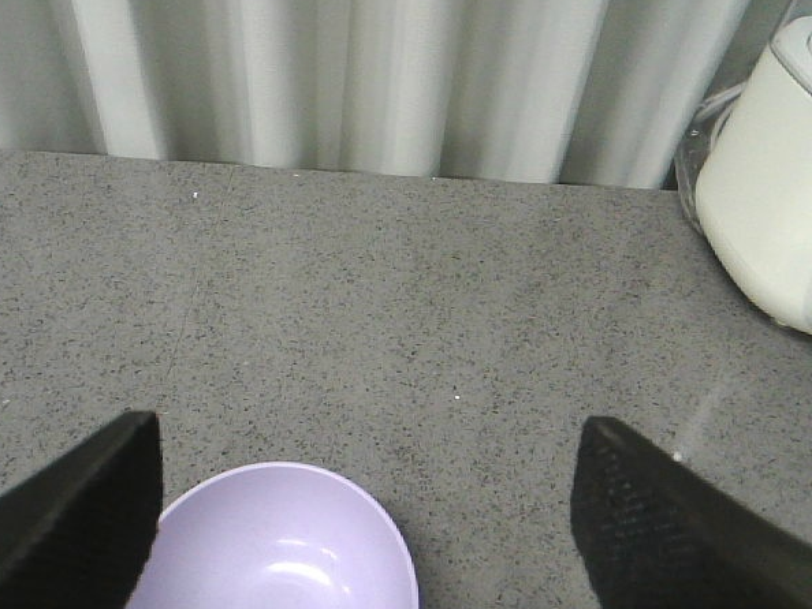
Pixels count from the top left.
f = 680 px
(1) State whether the bowl appears left or right of the gripper.
Solution: left
(2) vertical gripper-frame offset to the bowl in mm? A rough figure will do.
Solution: down by 187 mm
(3) Approach-axis distance from fingertips to the bowl, please. (in mm) A rough figure will do.
Solution: 187 mm
